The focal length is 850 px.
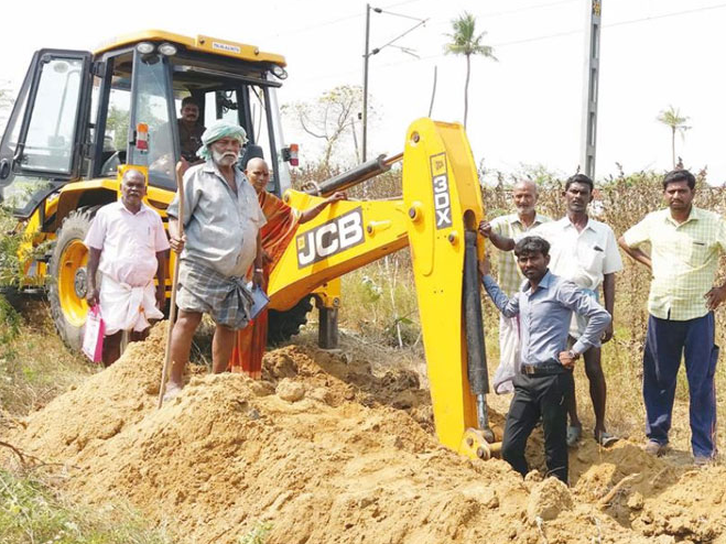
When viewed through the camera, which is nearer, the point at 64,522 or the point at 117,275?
the point at 64,522

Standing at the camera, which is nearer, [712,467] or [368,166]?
[712,467]

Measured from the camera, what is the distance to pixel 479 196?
4597 millimetres

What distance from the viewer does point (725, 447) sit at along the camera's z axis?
5.85 metres

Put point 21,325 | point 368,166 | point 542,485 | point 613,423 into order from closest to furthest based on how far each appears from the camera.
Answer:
point 542,485 < point 368,166 < point 613,423 < point 21,325

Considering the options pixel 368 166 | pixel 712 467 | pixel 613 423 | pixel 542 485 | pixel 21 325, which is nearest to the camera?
pixel 542 485

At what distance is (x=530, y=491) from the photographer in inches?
144

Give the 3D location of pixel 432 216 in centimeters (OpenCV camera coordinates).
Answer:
(38, -31, 470)

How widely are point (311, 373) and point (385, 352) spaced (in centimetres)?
237

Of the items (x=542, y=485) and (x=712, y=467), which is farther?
(x=712, y=467)

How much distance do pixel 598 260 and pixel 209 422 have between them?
101 inches

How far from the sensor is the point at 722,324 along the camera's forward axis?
24.8 feet

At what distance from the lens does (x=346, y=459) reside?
4146 mm

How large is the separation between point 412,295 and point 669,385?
521 centimetres

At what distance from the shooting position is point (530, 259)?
442 cm

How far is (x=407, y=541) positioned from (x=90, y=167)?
5702mm

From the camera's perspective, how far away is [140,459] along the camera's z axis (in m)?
4.38

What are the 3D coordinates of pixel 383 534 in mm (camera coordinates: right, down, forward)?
(83, 1035, 3345)

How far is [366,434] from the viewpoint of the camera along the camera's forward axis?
4.53 m

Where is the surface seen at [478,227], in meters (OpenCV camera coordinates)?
(0.63, -0.24, 4.58)

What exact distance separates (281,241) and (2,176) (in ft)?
13.0

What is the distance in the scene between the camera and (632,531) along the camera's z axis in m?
3.61

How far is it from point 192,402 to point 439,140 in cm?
196
